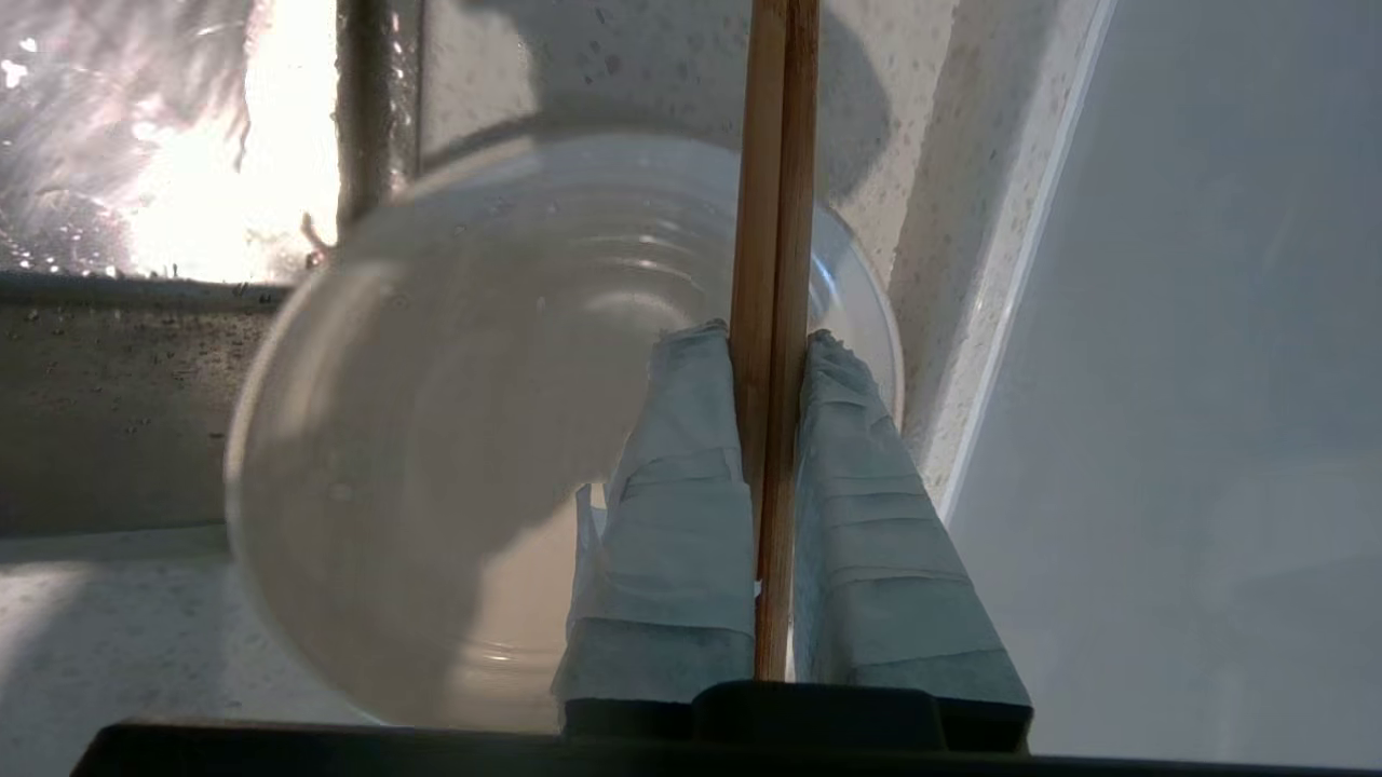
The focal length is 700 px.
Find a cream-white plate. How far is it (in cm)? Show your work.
Pixel: (452, 433)
Endpoints: (343, 693), (575, 138)
Span in pixels = sqrt((575 - 343)^2 + (693 - 138)^2) = 602 px
Physical span: about 16.9 cm
Depth = focal length * physical span / span in pixels = 700 * 16.9 / 602 = 19.7 cm
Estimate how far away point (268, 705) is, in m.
0.219
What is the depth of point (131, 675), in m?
0.200
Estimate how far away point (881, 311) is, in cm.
23.4
